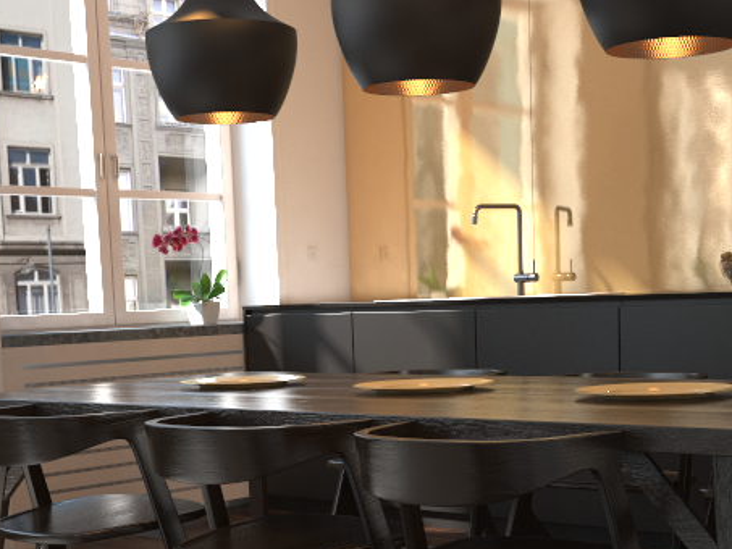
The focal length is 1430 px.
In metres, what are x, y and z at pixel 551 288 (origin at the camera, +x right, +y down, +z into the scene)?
(0.77, 0.06, 5.97)

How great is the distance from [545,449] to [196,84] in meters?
1.84

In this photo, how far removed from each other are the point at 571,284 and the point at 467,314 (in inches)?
27.9

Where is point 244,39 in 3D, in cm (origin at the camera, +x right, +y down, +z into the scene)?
(-31, -60, 385)

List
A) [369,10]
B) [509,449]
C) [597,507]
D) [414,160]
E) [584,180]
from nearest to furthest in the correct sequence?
1. [509,449]
2. [369,10]
3. [597,507]
4. [584,180]
5. [414,160]

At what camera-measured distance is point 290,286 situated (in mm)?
6456

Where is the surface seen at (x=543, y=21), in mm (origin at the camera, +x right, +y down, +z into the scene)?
(721, -1009, 5990)

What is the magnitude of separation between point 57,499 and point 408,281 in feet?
6.27

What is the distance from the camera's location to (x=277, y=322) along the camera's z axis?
6067 millimetres

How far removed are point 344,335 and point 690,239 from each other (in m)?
1.41

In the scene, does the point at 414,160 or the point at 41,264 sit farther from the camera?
the point at 41,264

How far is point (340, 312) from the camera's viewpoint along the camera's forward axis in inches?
230

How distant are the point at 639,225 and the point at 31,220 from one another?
4853 centimetres

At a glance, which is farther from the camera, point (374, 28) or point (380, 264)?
point (380, 264)

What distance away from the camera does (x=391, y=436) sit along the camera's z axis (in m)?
2.75

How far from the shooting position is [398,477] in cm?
249

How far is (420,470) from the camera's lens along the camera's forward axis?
2.45m

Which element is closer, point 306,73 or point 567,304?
point 567,304

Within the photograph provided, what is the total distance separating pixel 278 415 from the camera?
10.2 feet

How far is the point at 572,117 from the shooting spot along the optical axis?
589 cm

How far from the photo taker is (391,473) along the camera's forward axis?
8.21 feet

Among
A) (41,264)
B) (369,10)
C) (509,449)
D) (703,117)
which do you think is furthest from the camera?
(41,264)

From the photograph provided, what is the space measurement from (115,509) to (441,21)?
4.68 feet
